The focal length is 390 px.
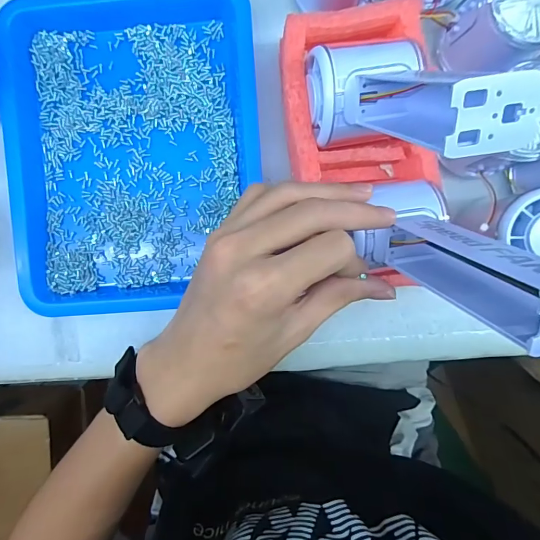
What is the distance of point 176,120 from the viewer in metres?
0.281

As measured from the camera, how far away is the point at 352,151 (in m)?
0.256

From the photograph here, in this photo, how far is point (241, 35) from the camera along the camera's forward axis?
10.36 inches

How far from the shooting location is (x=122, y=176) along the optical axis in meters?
0.279

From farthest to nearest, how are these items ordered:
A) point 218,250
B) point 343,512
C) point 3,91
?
point 343,512 > point 3,91 > point 218,250

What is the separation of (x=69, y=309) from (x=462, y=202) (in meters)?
0.298

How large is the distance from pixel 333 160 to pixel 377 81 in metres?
0.049

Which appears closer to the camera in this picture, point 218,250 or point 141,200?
point 218,250

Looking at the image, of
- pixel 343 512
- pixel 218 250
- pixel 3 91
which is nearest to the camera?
pixel 218 250

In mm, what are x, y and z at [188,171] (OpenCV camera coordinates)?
(-62, -74, 285)

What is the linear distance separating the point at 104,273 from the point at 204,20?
20.0 cm

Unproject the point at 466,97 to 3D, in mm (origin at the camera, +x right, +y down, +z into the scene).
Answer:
(65, -59, 146)

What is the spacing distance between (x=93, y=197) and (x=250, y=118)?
12.8 centimetres

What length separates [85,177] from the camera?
0.276 meters

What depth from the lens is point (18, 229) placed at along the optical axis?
0.822 feet

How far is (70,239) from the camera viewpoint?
10.93 inches

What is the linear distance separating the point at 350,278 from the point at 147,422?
142 millimetres

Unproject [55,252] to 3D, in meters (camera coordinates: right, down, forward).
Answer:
(-0.162, -0.014, 0.273)

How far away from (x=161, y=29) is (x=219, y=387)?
0.251 m

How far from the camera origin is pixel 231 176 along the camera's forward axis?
0.940 ft

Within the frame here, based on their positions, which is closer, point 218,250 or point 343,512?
point 218,250

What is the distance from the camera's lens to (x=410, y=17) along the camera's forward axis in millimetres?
254
